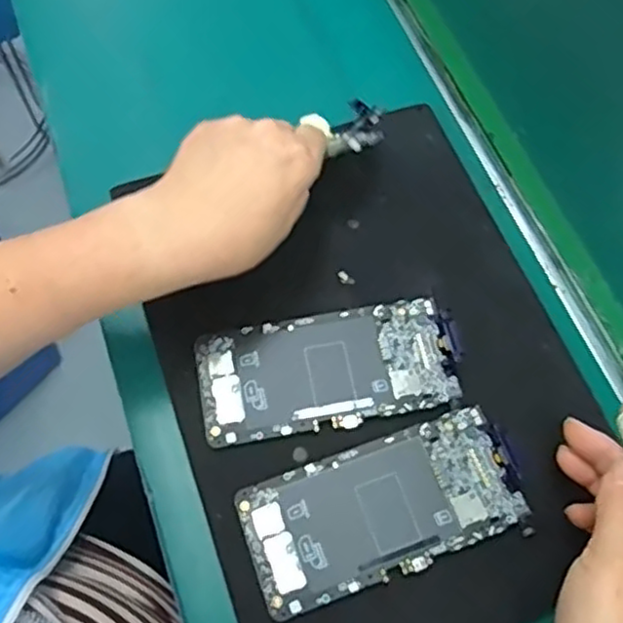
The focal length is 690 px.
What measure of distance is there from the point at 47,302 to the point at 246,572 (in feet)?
0.600

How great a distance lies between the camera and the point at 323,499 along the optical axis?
0.403 metres

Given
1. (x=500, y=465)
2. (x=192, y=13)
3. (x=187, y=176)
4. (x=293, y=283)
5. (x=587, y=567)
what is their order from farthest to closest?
1. (x=192, y=13)
2. (x=293, y=283)
3. (x=500, y=465)
4. (x=187, y=176)
5. (x=587, y=567)

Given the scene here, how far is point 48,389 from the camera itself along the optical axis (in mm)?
1176

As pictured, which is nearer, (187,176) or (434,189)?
(187,176)

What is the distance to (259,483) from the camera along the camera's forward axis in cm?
40.7

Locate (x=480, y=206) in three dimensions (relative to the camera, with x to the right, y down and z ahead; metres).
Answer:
(0.123, -0.077, 0.500)

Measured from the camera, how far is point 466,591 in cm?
38.7

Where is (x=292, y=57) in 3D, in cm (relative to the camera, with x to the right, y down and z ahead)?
(-2.2, -29.1, 77.9)

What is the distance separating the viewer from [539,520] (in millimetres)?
405

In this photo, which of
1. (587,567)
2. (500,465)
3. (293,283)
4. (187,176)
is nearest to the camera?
(587,567)

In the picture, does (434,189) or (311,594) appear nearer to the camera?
(311,594)

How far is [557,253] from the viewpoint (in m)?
0.480

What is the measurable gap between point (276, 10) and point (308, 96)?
9.9cm

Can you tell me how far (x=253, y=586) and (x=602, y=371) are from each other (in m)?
0.257

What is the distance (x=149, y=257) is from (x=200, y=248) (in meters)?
0.027

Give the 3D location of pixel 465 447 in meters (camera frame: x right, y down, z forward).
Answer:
(0.092, 0.081, 0.417)

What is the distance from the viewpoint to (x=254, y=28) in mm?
765

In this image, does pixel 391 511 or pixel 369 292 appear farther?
pixel 369 292

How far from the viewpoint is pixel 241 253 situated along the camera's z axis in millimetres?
380

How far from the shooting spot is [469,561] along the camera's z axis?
0.392 metres

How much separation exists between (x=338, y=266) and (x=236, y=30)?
0.427 metres

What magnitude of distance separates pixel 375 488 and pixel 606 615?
0.139m
